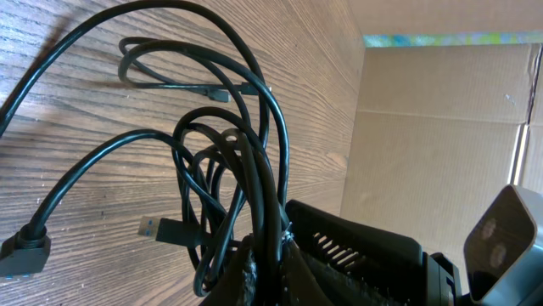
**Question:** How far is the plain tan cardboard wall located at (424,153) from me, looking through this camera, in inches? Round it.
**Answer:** About 32 in.

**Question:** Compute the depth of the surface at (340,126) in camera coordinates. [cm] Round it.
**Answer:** About 78 cm.

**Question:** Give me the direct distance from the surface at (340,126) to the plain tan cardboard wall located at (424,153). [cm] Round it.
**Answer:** About 28 cm.

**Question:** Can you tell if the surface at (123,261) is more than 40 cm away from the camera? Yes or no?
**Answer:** No.

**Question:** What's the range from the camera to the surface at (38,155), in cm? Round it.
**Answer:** About 17 cm.

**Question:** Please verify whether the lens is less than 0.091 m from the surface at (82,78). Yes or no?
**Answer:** No.

